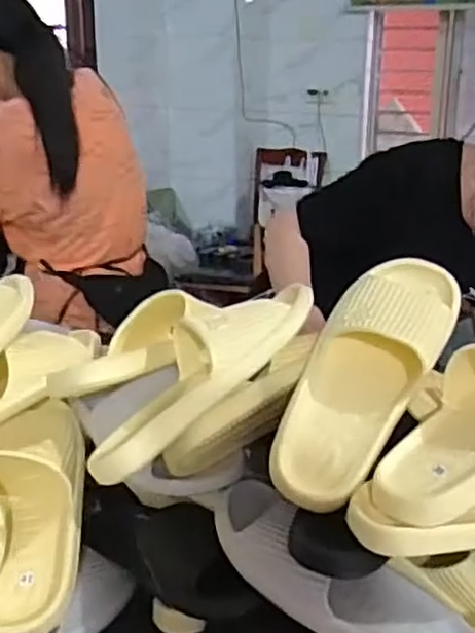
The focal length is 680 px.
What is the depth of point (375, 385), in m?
0.560
